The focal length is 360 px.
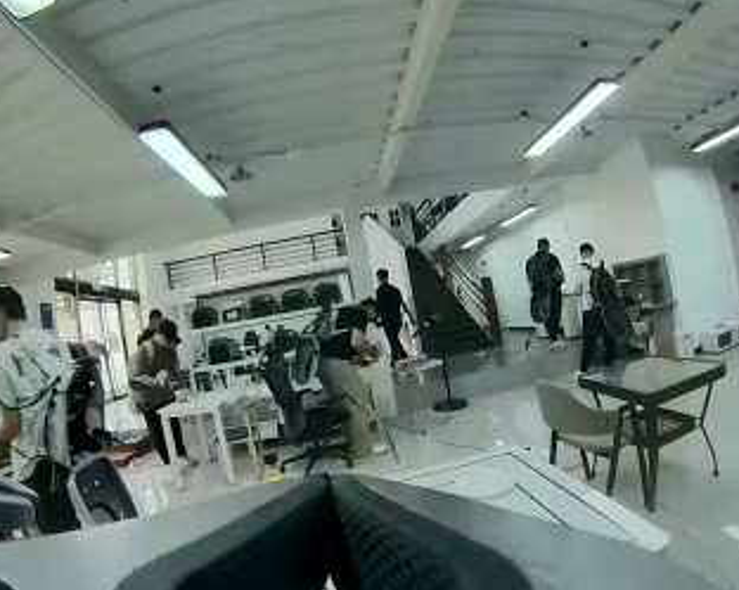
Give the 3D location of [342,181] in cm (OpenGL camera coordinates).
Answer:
(-32.2, 141.4, -431.5)

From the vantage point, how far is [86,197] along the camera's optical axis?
2.918m

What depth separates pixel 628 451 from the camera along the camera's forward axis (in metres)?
2.312

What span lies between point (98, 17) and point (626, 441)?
11.371ft

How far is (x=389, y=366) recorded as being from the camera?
4.246 meters

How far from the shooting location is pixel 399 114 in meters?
2.850

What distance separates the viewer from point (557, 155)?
4.514 m

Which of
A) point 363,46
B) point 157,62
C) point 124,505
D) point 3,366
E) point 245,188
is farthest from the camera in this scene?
point 245,188

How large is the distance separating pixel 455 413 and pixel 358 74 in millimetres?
3618

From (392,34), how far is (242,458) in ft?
13.104

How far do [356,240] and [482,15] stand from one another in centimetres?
283.5

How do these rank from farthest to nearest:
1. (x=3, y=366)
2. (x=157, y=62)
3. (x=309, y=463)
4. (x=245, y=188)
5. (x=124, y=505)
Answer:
(x=245, y=188) → (x=309, y=463) → (x=157, y=62) → (x=124, y=505) → (x=3, y=366)

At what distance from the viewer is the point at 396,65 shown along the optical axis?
2362 millimetres

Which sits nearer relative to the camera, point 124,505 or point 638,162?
point 124,505

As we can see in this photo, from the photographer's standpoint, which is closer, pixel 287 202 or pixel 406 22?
pixel 406 22

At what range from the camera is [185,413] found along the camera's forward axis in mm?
2826

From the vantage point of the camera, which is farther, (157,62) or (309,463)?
(309,463)

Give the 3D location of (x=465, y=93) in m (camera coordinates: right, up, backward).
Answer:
(0.880, 1.773, -2.920)

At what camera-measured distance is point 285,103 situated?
2529mm

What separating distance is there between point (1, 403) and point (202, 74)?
2.178 meters

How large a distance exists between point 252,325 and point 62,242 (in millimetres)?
2550

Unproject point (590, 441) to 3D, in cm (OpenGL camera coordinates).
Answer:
(113.9, -73.6, -163.0)

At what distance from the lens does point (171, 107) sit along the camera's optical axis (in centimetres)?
217.6
